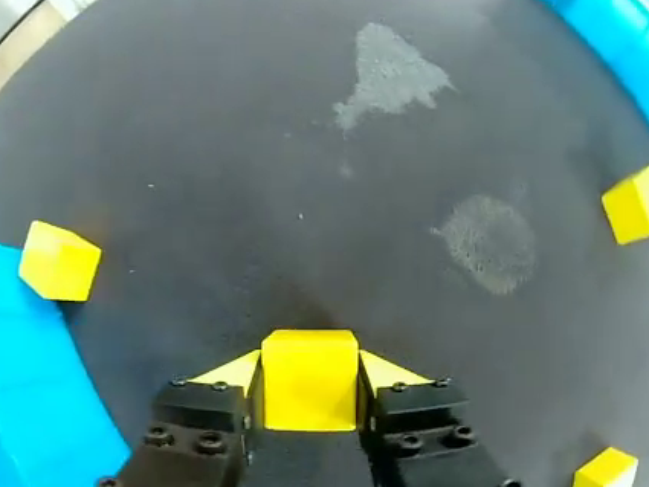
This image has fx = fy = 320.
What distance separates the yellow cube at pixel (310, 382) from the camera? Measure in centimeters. ~9.6 cm
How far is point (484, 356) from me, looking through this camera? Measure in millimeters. ~123 mm
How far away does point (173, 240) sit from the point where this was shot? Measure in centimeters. ~13.4 cm
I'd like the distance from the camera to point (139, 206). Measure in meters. ~0.137 m
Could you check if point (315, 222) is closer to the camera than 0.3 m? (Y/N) Y
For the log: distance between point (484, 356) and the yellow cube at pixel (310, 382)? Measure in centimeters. ~7.9 cm
